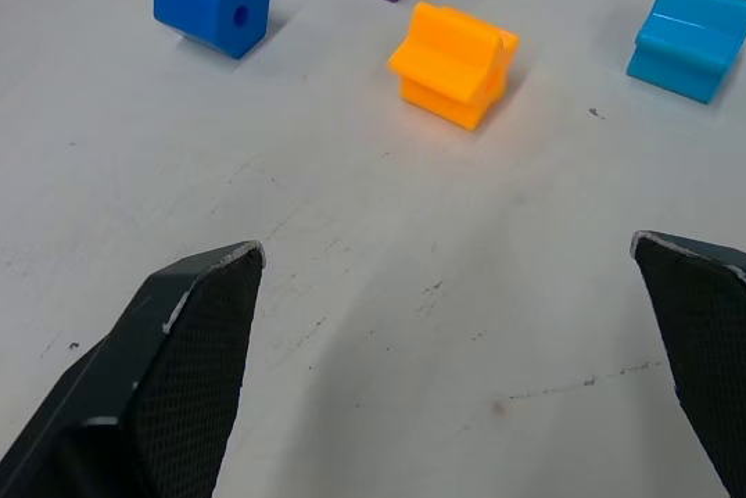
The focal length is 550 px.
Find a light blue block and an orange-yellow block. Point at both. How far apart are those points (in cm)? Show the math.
Light blue block: at (689, 42), depth ≈ 16.8 cm
Orange-yellow block: at (451, 63), depth ≈ 16.7 cm
Gap in the image plane ≈ 7.5 cm
Depth gap = 16.8 − 16.7 = 0.1 cm
Distance = √(gap in the image plane² + depth gap²) = √(7.5² + 0.1²) = 7.5 cm
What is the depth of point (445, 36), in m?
0.17
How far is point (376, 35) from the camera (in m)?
0.21
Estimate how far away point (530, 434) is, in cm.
12.4
